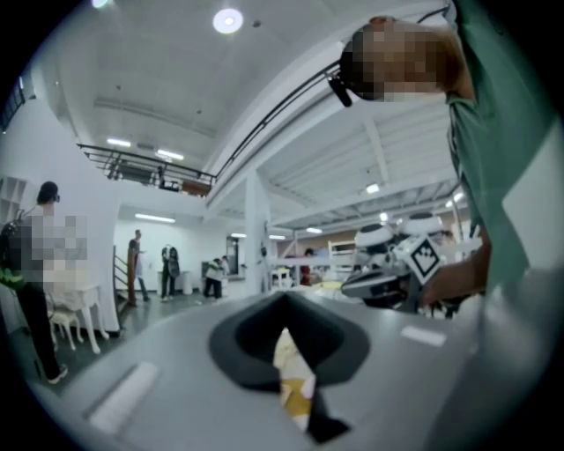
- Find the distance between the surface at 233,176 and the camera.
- 2.23 m
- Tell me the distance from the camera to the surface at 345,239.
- 5.88 m
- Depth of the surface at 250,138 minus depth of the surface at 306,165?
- 0.46 m
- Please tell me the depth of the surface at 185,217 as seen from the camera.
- 3.92 m
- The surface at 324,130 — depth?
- 1.11 m
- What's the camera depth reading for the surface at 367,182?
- 2.48 m
